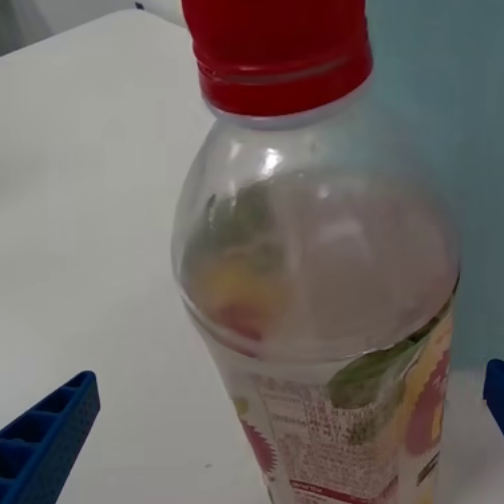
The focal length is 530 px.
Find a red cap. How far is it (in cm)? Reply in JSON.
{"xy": [280, 19], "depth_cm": 7.8}
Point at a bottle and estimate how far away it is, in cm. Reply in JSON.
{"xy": [324, 277], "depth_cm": 10.0}
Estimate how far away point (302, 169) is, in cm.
9.5
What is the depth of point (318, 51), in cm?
8.2
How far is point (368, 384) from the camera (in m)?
0.113
